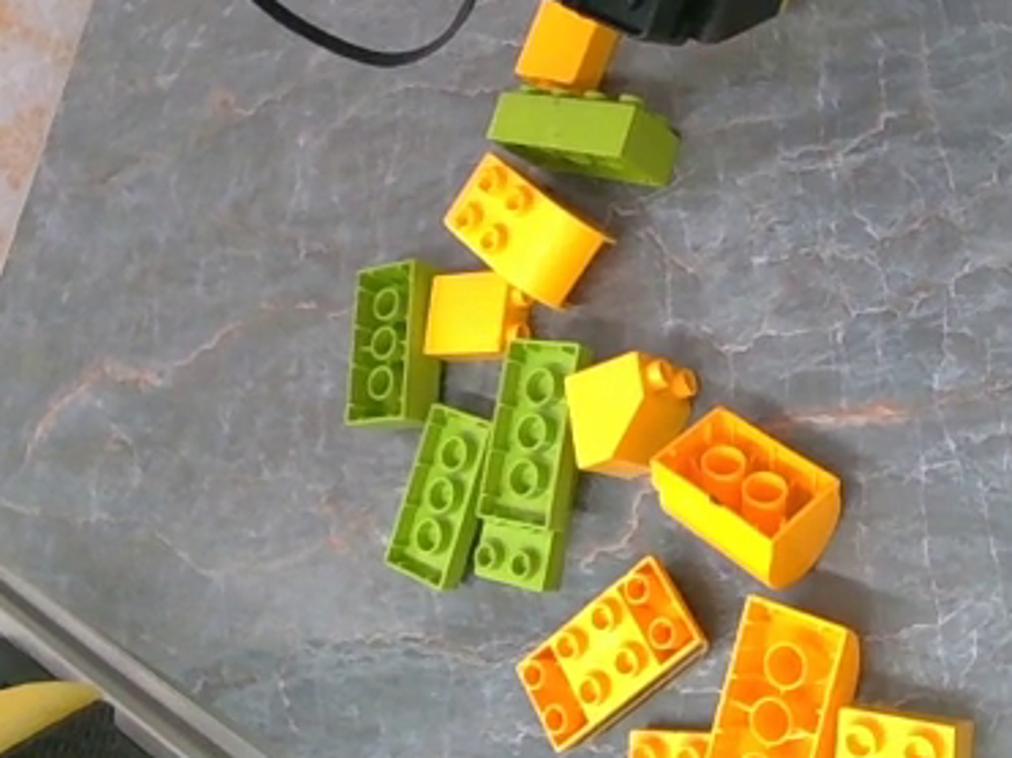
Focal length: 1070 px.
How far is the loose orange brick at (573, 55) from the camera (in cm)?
44.1
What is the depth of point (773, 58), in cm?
37.4
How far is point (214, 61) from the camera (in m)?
0.571
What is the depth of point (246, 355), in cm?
49.9
